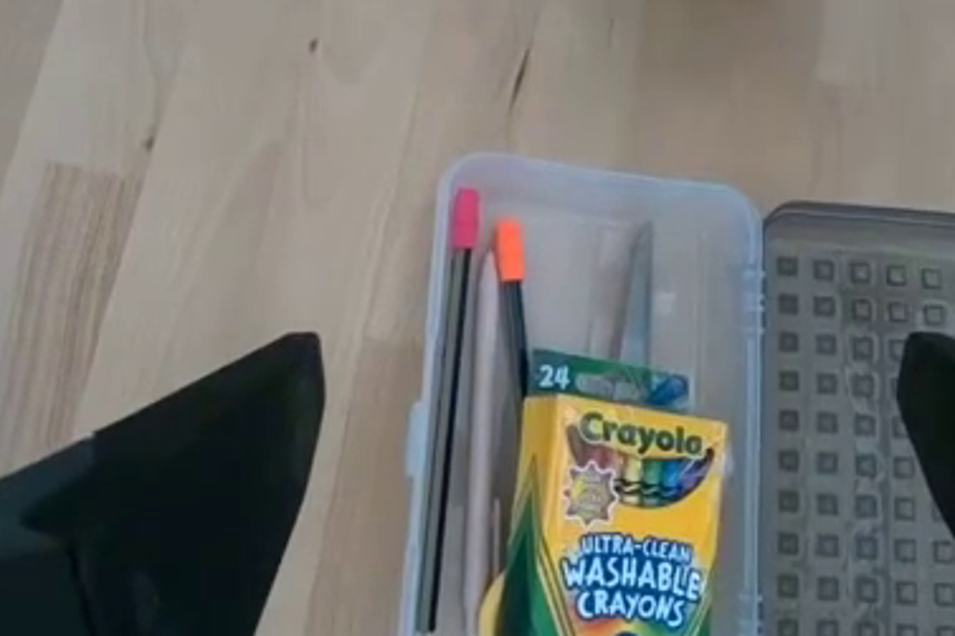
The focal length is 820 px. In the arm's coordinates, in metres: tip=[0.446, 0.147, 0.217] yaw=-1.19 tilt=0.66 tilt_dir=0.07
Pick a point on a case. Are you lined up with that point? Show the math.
Case: at (708, 330)
Going straight down, the gripper lands at: (433, 445)
Error right in the picture: about 0.115 m
Error up in the picture: about 0.049 m
Picture right, in the arm's axes = (cos(yaw), sin(yaw)) = (cos(-1.19), sin(-1.19)) = (0.372, -0.928)
Picture up, in the arm's axes = (-sin(yaw), cos(yaw)) = (0.928, 0.372)
Move = error right * picture right + error up * picture up = 0.115 * (0.372, -0.928) + 0.049 * (0.928, 0.372) = (0.088, -0.088) m
New position = tip + move = (0.446, 0.147) + (0.088, -0.088) = (0.534, 0.059) m
Length of the move = sqrt(0.088^2 + (-0.088)^2) = 0.124 m
Lined up (within 0.02 m)? 0.124 >= 0.02, so no
